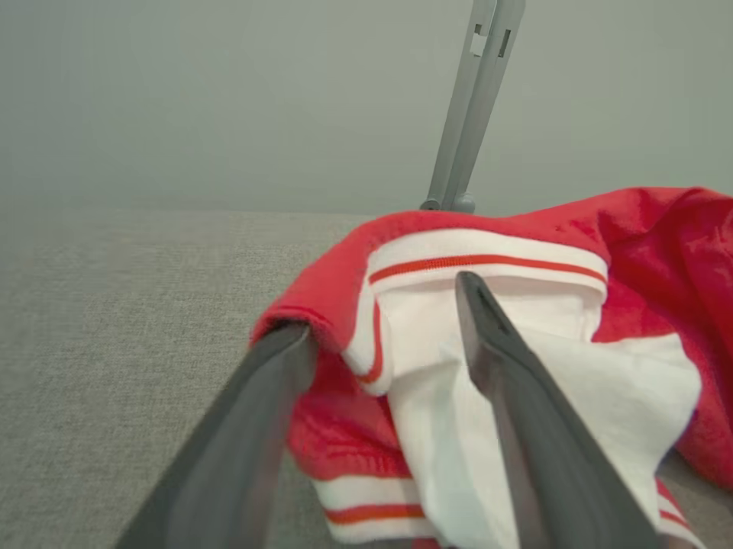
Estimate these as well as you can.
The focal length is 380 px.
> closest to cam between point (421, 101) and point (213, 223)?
point (213, 223)
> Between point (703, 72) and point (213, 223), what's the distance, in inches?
31
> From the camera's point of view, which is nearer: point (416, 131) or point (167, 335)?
point (167, 335)
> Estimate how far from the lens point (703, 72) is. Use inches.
22
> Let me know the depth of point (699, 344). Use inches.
7
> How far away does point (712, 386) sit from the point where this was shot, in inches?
6
